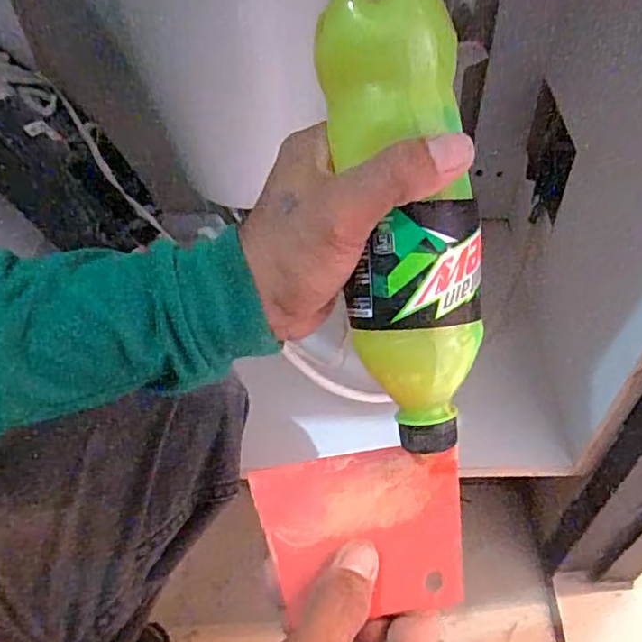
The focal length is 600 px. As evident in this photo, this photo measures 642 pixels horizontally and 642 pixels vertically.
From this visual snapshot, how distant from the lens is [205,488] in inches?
17.59

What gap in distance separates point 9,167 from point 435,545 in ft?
1.74

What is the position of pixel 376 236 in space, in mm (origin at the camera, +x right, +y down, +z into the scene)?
(26, -38, 271)

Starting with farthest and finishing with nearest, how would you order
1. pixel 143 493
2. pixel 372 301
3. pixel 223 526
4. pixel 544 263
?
pixel 223 526, pixel 544 263, pixel 143 493, pixel 372 301

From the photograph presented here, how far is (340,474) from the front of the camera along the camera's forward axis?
31.7 cm

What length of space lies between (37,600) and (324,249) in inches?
11.50

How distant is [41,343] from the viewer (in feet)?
0.92

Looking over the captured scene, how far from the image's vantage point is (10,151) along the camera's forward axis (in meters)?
0.58

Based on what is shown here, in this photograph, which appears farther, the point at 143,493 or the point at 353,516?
the point at 143,493

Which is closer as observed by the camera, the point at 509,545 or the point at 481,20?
the point at 481,20

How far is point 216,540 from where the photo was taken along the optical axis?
797 millimetres

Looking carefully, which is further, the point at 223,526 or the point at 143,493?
the point at 223,526

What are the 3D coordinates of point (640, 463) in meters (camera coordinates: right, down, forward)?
(0.268, 0.120, 0.483)

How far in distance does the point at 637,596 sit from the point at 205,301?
0.65m

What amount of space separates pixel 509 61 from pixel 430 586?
543mm

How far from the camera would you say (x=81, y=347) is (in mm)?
282

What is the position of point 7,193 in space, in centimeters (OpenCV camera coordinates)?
(-31.0, -12.7, 61.5)

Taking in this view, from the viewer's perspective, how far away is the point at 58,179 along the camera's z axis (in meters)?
0.61

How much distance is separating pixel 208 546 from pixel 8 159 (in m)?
0.52

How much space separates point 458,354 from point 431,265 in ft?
0.16

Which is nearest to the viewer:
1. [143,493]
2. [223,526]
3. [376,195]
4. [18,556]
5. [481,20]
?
[376,195]

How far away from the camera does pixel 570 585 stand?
2.195 feet

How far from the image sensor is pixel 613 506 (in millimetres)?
534
